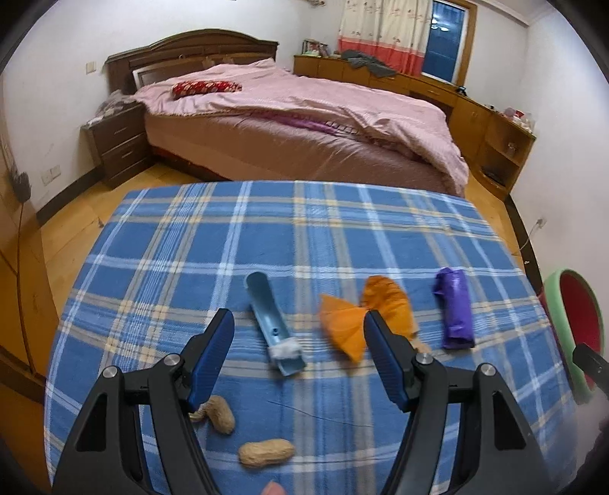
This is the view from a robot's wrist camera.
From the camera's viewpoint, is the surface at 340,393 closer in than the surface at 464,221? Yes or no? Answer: Yes.
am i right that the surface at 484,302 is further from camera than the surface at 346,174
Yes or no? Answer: No.
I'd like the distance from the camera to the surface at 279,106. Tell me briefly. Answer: Relative to the camera, the surface at 279,106 sits at a depth of 82.7 centimetres.
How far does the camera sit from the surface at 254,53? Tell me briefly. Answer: From where the picture was taken, the surface at 254,53 is about 189.3 centimetres away.
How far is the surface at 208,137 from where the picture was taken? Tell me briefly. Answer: Looking through the camera, the surface at 208,137 is about 100.0 centimetres away.
